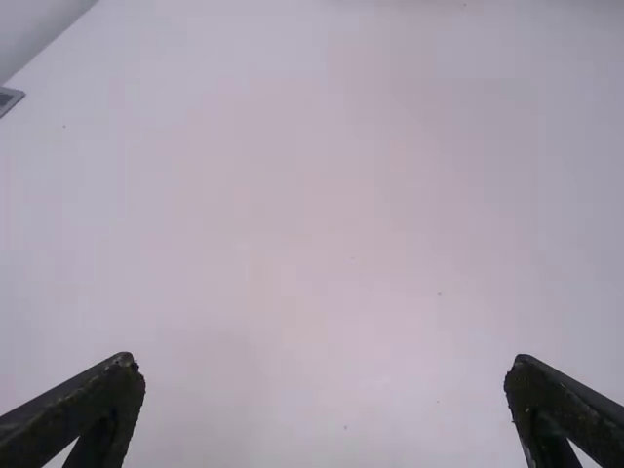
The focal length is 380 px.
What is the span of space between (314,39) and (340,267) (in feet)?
0.785

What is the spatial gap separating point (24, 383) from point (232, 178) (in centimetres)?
16.7

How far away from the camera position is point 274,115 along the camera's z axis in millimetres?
302

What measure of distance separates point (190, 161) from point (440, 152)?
0.598 ft

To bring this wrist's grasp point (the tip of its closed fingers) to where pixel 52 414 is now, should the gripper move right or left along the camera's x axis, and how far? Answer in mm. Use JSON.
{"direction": "left", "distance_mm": 47}

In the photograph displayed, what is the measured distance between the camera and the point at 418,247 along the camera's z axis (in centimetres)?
23.4

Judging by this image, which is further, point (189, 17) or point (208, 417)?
point (189, 17)

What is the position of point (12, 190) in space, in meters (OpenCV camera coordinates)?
(-0.224, -0.034, 0.274)

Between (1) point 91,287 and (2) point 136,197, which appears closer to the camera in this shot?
(1) point 91,287

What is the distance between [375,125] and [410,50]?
0.337 ft

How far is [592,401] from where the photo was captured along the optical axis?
68 millimetres

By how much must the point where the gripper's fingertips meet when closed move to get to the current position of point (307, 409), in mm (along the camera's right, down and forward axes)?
(-7, 51, 95)

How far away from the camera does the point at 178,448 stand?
0.182 metres

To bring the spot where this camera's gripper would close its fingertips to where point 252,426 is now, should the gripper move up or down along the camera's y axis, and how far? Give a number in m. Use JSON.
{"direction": "down", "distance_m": 0.058}

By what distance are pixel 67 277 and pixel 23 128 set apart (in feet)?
0.530

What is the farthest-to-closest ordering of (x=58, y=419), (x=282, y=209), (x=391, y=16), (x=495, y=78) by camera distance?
1. (x=391, y=16)
2. (x=495, y=78)
3. (x=282, y=209)
4. (x=58, y=419)

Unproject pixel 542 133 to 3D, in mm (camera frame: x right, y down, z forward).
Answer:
(165, -78, 280)

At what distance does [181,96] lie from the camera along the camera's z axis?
0.320 meters

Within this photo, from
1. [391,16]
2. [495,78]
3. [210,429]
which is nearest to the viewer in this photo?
[210,429]

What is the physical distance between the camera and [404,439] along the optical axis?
0.181 meters

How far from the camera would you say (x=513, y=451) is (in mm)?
176

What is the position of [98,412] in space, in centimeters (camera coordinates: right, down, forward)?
(-4.6, 3.6, 7.8)

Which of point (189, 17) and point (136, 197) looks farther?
point (189, 17)

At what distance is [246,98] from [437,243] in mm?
195

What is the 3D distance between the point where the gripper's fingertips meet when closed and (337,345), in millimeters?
113

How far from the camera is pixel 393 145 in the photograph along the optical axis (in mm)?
279

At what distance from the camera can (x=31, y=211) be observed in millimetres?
263
